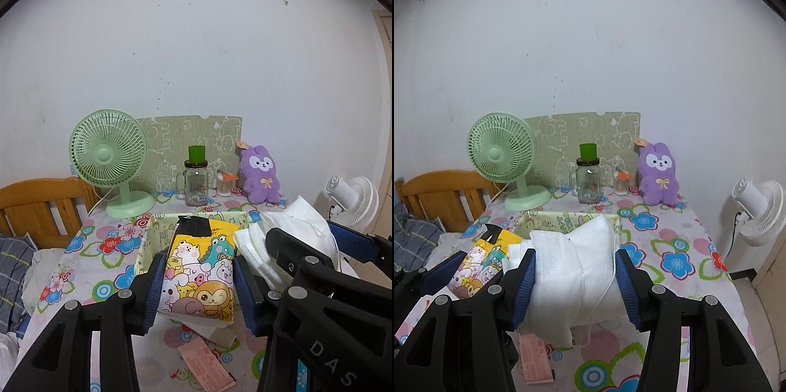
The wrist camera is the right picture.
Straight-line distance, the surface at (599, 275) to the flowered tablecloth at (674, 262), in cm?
They're about 32.5 centimeters apart.
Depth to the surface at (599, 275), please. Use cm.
The camera is 9.8 centimeters from the surface at (599, 275).
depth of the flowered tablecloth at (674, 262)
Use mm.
352 millimeters or so.
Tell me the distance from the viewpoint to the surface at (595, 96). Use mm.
The camera is 578 millimeters from the surface at (595, 96).
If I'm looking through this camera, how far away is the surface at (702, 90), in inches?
The depth is 20.5 inches.
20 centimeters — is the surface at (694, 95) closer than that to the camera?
No.
